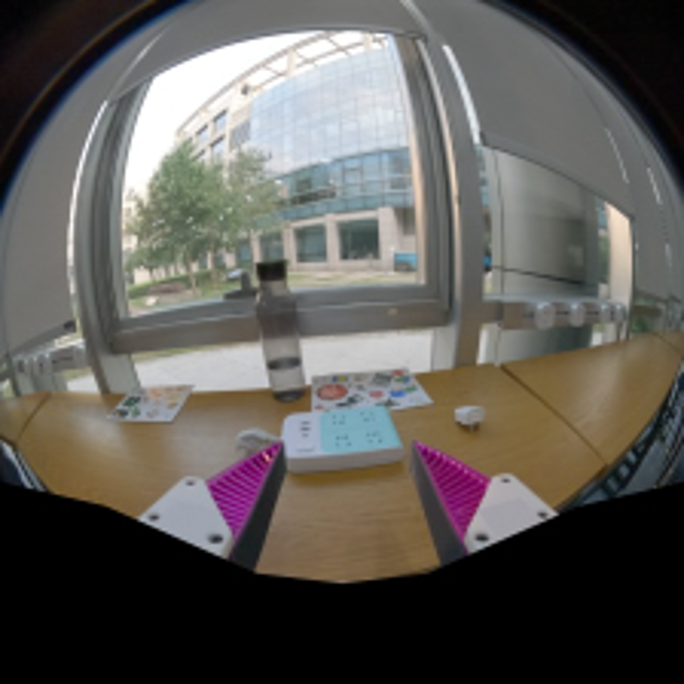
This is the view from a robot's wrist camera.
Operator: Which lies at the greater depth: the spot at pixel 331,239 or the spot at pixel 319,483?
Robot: the spot at pixel 331,239
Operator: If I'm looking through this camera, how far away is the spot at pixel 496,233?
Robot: around 131.1 centimeters
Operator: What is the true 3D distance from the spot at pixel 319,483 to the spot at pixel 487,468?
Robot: around 22.1 centimeters
